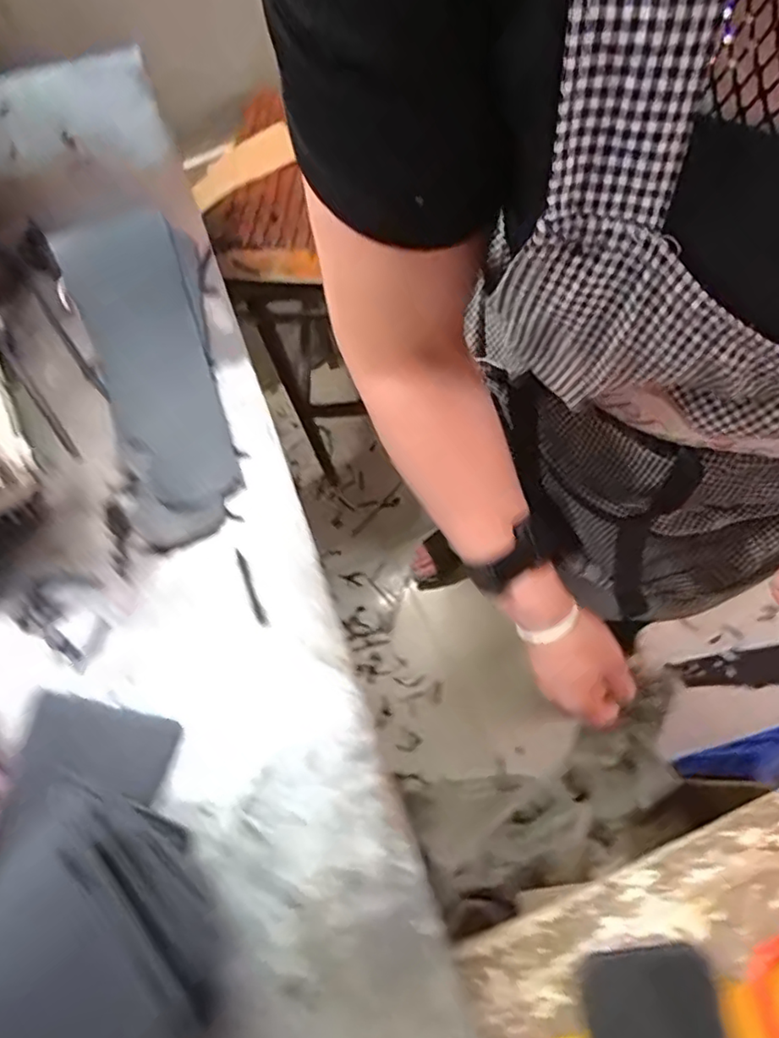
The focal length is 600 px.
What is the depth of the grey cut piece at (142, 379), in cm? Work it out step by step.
Edges: (113, 217), (206, 539)
Real size ≈ 24.5 cm
Size in the image = √((206 − 113)² + (539 − 217)²) = 335 px
Depth = focal length × real size ÷ size in the image = 600 × 24.5 ÷ 335 = 43.9 cm
